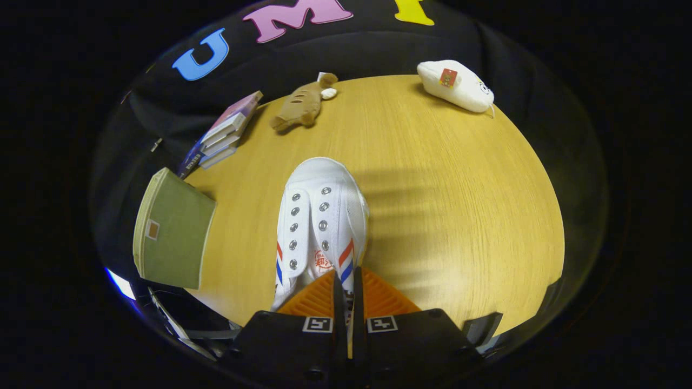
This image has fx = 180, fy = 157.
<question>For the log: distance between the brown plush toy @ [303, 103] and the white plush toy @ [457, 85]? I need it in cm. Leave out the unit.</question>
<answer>35.2</answer>
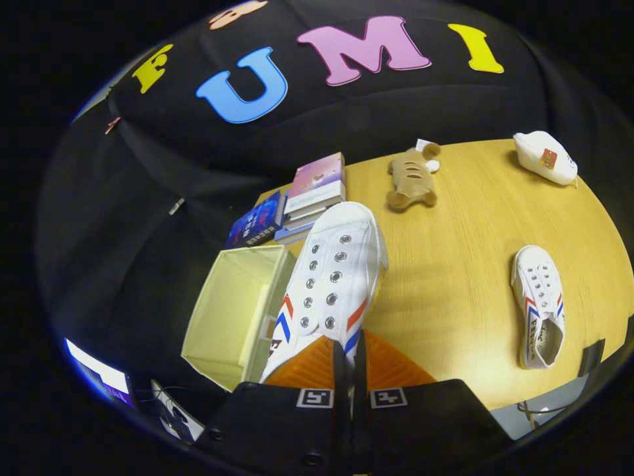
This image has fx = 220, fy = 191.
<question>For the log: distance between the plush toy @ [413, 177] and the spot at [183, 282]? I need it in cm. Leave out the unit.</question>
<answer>110.2</answer>
